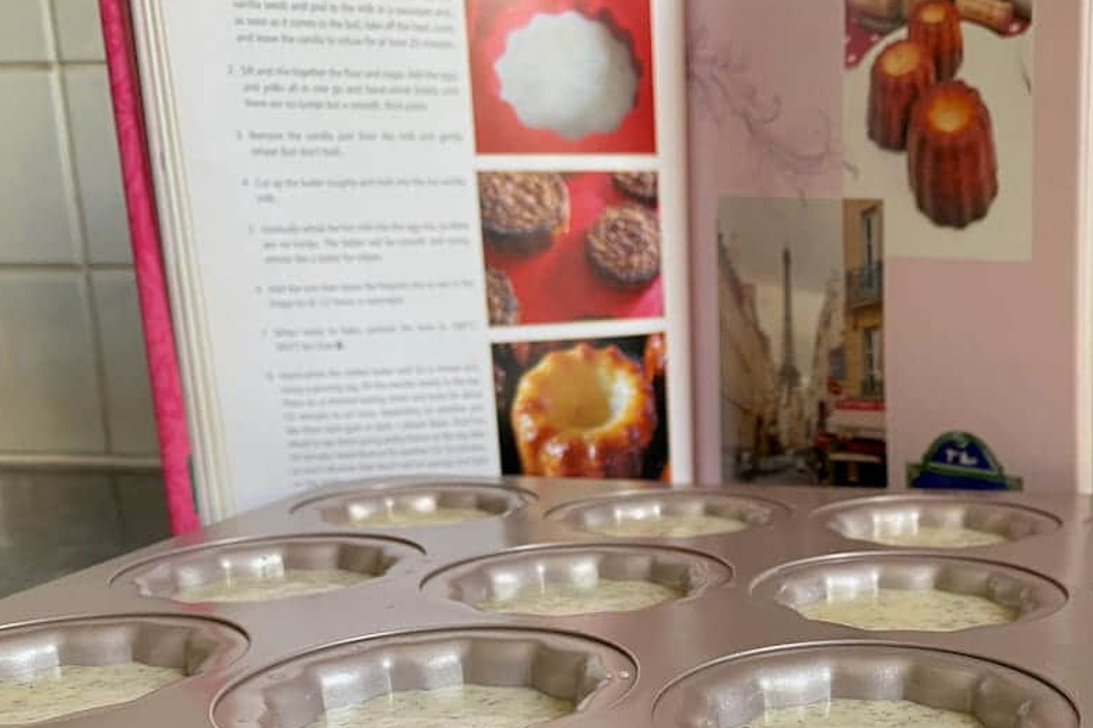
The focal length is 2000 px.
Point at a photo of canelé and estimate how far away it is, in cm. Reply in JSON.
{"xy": [570, 245], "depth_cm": 52.8}
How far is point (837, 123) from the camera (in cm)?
51.7
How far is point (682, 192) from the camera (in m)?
0.538
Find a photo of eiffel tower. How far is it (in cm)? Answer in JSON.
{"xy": [808, 348], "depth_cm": 53.8}
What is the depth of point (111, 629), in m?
0.411
